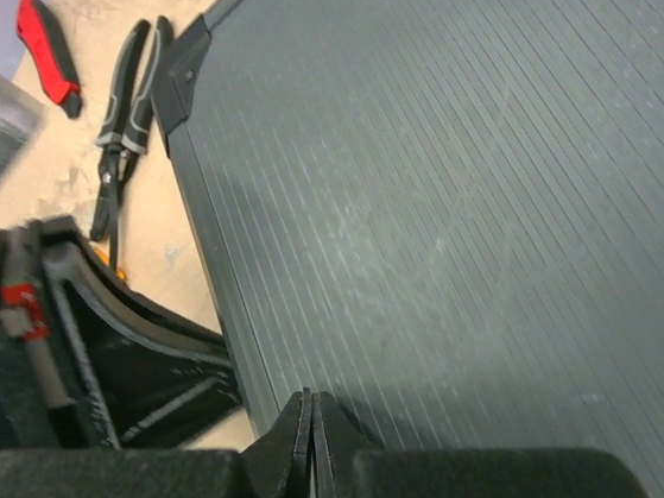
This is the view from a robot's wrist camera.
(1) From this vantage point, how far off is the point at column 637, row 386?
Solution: approx. 4.2 in
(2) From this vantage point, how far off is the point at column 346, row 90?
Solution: approx. 6.4 in
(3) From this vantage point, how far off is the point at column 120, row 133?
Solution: approx. 15.8 in
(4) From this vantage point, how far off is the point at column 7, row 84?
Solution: approx. 6.1 in
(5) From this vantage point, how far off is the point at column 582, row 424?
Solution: approx. 4.3 in
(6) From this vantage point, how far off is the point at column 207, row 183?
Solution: approx. 7.6 in
